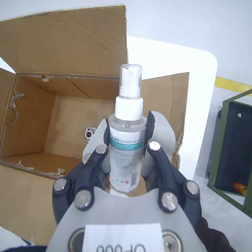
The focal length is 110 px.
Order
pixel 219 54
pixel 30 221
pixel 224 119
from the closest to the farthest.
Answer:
pixel 30 221 < pixel 224 119 < pixel 219 54

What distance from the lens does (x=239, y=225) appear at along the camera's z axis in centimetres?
83.6

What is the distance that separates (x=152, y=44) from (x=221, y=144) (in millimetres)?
815

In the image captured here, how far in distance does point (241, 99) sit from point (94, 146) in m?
1.343

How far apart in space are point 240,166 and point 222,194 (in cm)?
31.6

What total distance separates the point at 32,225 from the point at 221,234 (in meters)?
0.923

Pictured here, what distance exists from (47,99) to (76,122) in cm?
12.8

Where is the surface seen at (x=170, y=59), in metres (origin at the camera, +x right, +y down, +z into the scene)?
(0.159, -0.240, 0.396)

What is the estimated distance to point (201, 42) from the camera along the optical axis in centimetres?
98.5

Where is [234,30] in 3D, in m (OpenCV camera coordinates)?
(1.078, -0.942, 0.950)

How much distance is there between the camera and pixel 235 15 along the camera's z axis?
37.62 inches

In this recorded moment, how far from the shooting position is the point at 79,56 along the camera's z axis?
210 mm

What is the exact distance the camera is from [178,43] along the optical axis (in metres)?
1.009

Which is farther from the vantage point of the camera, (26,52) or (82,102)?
(82,102)

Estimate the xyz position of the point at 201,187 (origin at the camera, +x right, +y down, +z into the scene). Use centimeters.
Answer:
(60.9, 50.7, 89.8)

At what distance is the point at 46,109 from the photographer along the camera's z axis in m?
0.402

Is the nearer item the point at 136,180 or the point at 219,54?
the point at 136,180

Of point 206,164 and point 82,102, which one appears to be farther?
point 206,164

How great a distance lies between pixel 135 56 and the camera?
0.413 m

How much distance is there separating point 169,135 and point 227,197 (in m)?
0.844

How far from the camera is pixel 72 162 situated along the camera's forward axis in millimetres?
363

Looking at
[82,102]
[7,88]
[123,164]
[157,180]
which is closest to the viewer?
[157,180]

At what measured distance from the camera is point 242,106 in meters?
0.802
